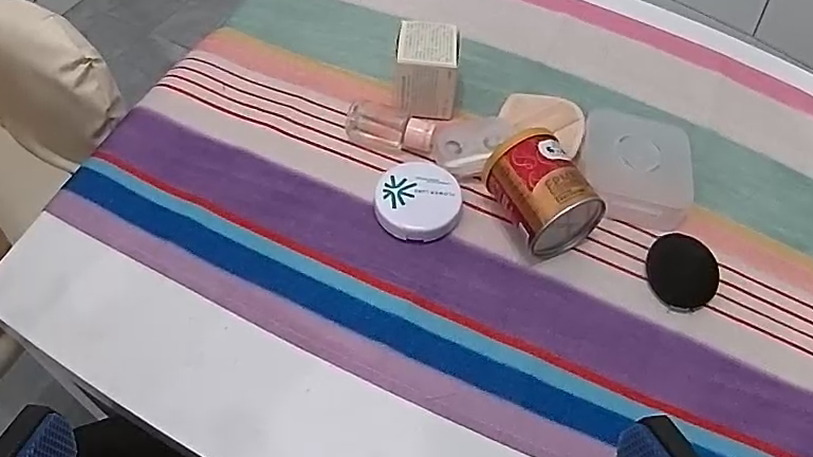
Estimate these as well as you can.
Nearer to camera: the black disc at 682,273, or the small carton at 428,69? Going with the black disc.
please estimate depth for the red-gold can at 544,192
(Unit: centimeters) Somewhere near 36.9 cm.
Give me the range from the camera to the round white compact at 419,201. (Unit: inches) Estimated at 16.2 in.
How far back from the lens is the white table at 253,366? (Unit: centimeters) It's 36.9 cm away.
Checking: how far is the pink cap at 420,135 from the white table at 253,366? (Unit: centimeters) It comes to 19.3 cm.
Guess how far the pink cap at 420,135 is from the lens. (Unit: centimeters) I'd estimate 44.3 cm.
